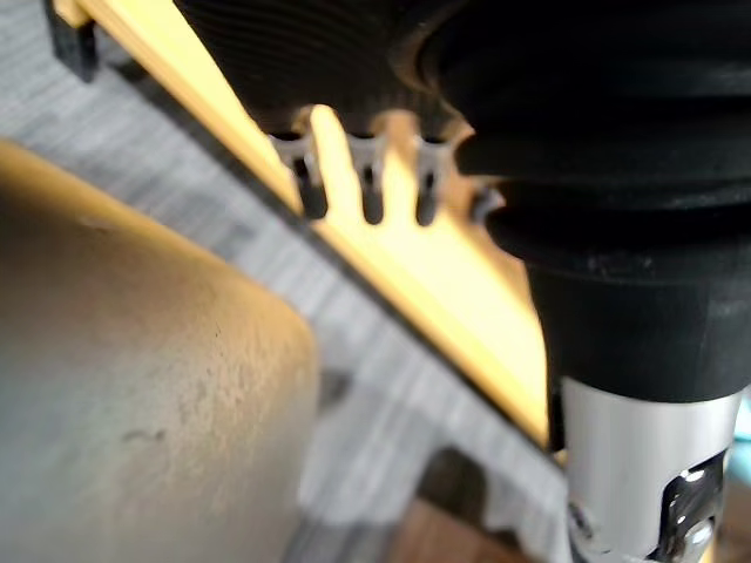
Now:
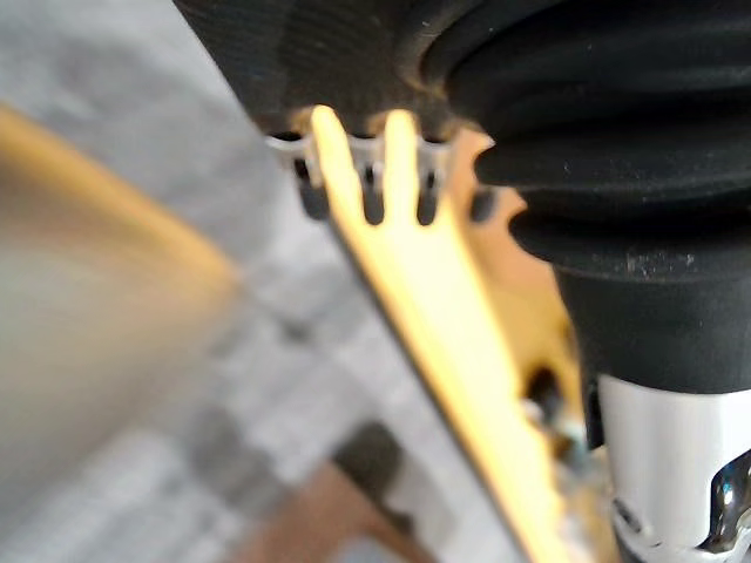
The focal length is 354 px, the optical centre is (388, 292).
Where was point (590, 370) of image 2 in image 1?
on the gripper
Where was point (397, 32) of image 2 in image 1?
on the gripper
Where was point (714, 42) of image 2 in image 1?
on the gripper
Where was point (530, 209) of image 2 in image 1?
on the gripper
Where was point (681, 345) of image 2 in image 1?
on the gripper
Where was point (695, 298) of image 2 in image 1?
on the gripper
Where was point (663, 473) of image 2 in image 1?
on the gripper
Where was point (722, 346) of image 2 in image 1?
on the gripper
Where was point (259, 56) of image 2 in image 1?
on the gripper
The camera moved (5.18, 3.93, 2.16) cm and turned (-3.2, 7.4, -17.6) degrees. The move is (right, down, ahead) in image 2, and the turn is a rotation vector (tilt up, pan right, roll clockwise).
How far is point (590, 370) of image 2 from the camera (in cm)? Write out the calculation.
Match in image 1: it moves with the camera, so can't triangulate
Depth ≈ 9.0 cm
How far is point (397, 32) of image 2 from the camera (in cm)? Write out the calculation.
Match in image 1: it moves with the camera, so can't triangulate
Depth ≈ 6.2 cm
